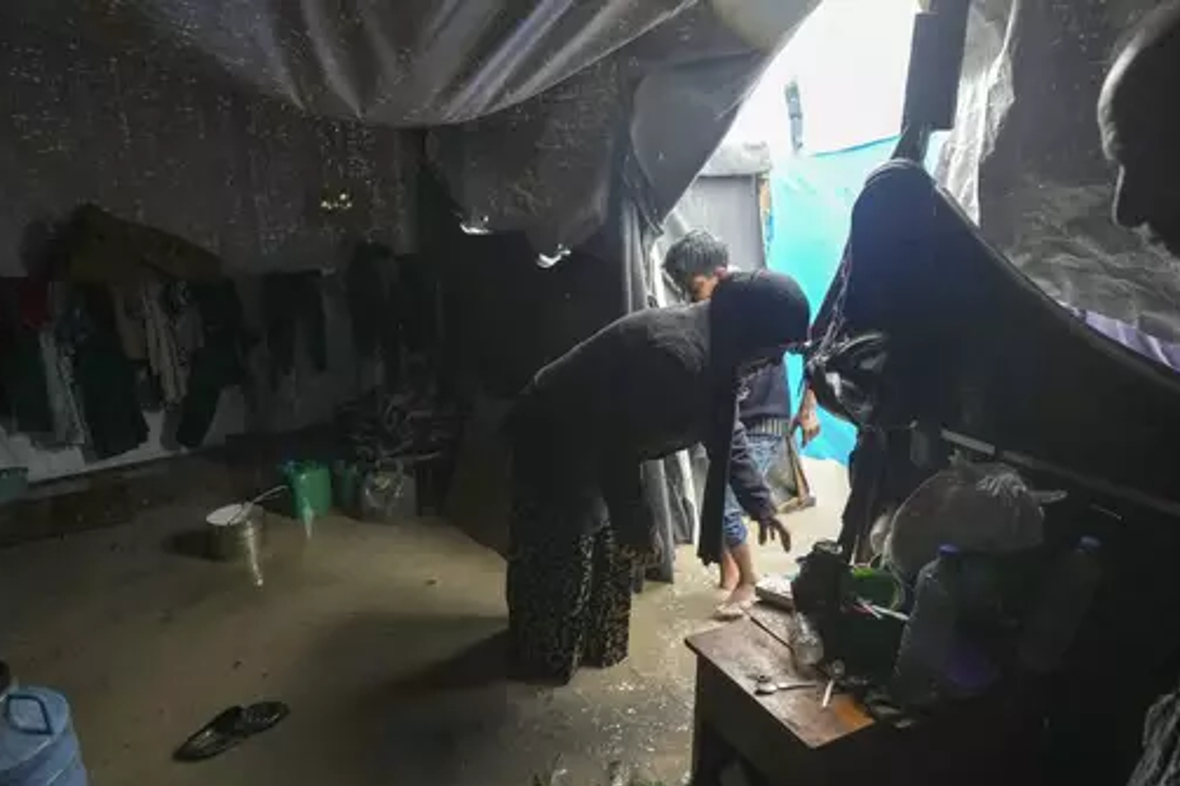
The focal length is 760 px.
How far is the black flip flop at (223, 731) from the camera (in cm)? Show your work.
Edge pixels: (173, 759), (284, 702)
Physical span ≈ 34.2 cm
Apparent span = sqrt((284 - 173)^2 + (759 - 702)^2) = 125 px
Depth = focal length * physical span / apparent span = 760 * 34.2 / 125 = 207.9 cm
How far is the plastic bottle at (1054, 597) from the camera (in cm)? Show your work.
Edge pixels: (1092, 538), (1028, 670)
Physical span ≈ 24.0 cm
Apparent span = sqrt((1092 - 1028)^2 + (670 - 538)^2) = 147 px
Depth = focal length * physical span / apparent span = 760 * 24.0 / 147 = 124.1 cm
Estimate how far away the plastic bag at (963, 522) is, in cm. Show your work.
Edge pixels: (887, 540), (1064, 495)
Physical span ≈ 31.0 cm
Apparent span = sqrt((1064 - 887)^2 + (540 - 495)^2) = 183 px
Depth = focal length * physical span / apparent span = 760 * 31.0 / 183 = 128.7 cm
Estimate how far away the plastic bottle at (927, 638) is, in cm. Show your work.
Edge pixels: (938, 553), (924, 700)
Physical span ≈ 24.5 cm
Apparent span = sqrt((938 - 924)^2 + (700 - 553)^2) = 148 px
Depth = focal length * physical span / apparent span = 760 * 24.5 / 148 = 125.8 cm
